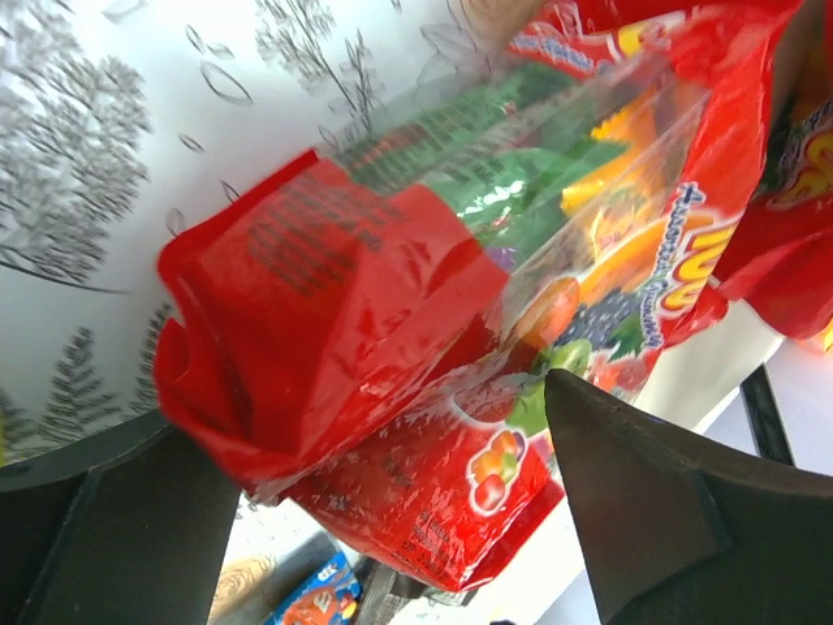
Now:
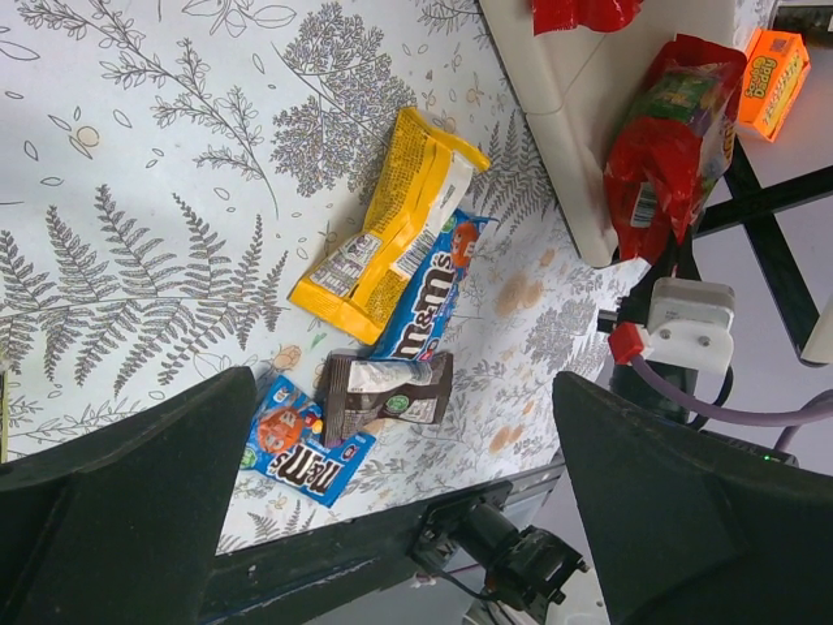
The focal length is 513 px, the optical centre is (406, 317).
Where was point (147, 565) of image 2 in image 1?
on the gripper
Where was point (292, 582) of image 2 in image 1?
out of view
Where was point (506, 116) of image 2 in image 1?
hidden
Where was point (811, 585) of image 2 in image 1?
on the gripper
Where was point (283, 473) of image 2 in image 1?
out of view
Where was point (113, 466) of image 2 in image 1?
on the gripper
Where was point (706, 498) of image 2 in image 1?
on the gripper
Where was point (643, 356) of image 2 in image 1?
out of view
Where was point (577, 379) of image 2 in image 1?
on the gripper
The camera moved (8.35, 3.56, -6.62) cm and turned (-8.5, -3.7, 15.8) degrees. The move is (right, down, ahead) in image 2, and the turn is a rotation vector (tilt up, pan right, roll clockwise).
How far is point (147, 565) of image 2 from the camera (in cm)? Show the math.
Same point in image 1: it moves with the camera, so can't triangulate
Estimated depth ≈ 9.0 cm
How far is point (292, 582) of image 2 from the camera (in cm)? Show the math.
Same point in image 1: out of view, so can't triangulate
Estimated depth ≈ 43.8 cm
